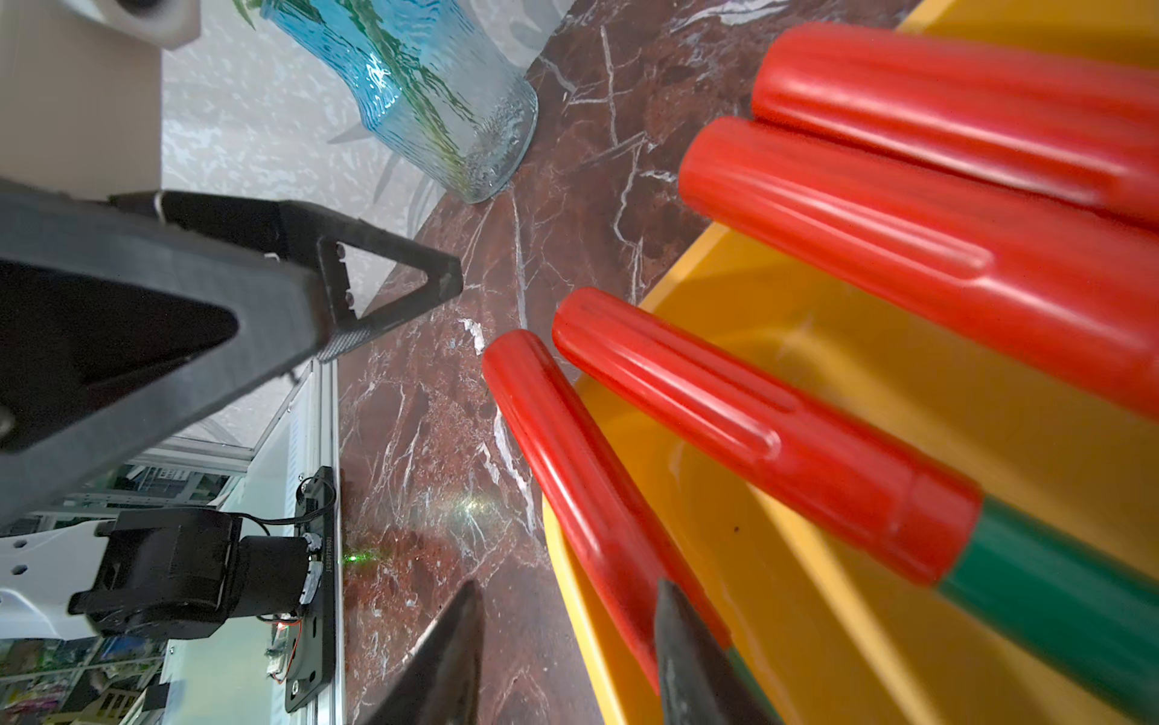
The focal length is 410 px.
<question>In a list sorted by decreasing x-coordinate, would an object exactly at the image centre come after or before the green shaft at (1012, 580)?</question>
<answer>after</answer>
<question>If this photo were printed on thin paper and held up to a light, would the red grip at (835, 469) look to the left or right of the green shaft at (1012, 580) when seen from the front?</question>
<answer>left</answer>
